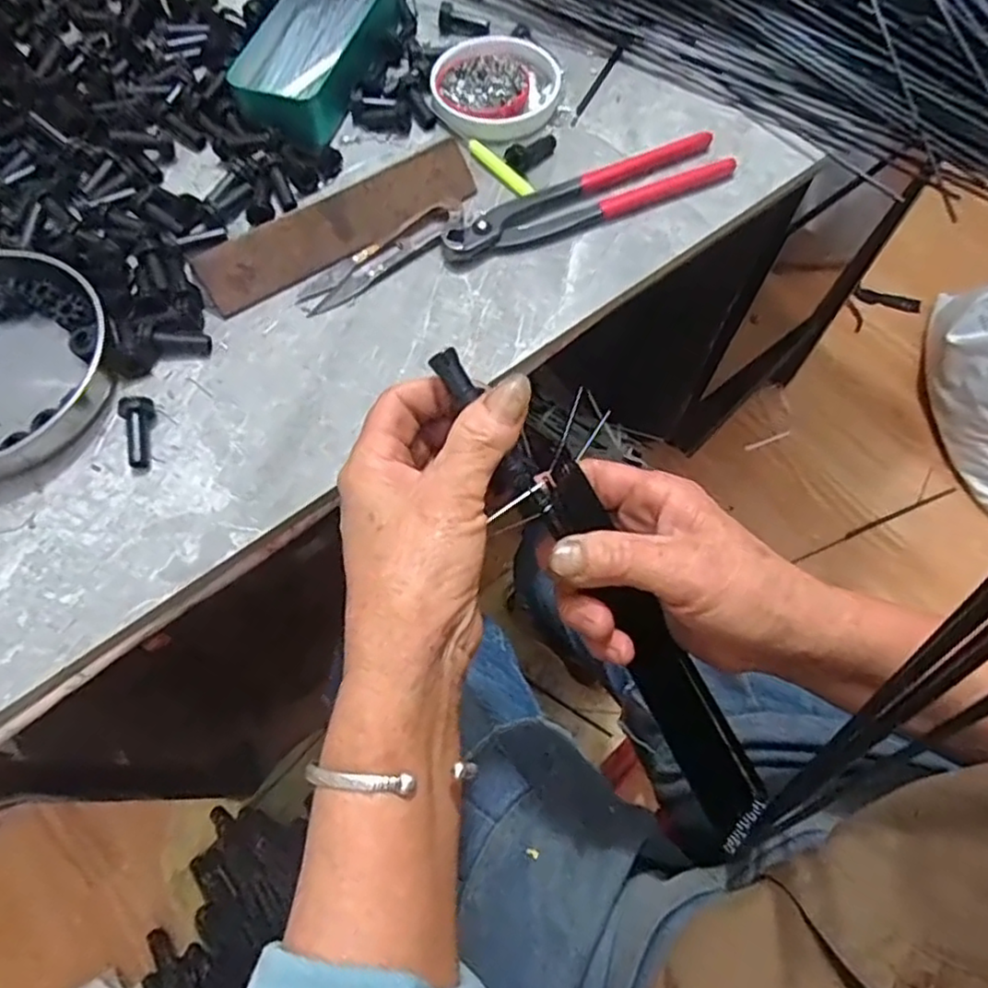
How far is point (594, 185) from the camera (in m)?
0.414
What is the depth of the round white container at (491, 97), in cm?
47.6
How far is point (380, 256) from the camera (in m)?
0.410
